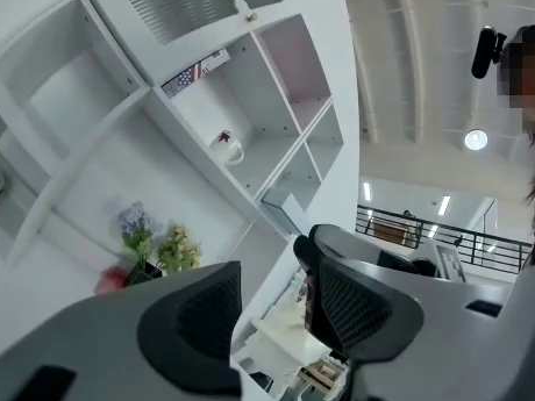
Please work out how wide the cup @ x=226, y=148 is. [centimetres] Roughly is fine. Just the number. 10
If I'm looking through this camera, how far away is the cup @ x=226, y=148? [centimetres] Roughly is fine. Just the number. 49
